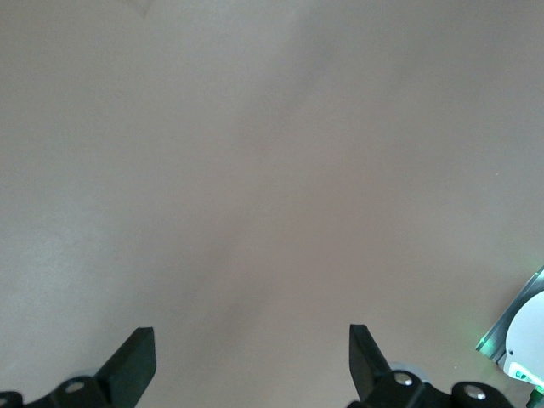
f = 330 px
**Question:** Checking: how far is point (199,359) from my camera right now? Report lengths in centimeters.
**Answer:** 38.6 cm

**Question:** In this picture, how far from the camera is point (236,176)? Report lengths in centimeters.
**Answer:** 34.4 cm

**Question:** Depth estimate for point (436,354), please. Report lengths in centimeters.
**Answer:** 49.0 cm

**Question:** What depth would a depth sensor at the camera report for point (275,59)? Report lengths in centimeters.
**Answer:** 32.5 cm

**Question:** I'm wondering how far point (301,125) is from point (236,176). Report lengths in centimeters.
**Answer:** 8.7 cm

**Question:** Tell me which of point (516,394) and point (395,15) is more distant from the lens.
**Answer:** point (516,394)

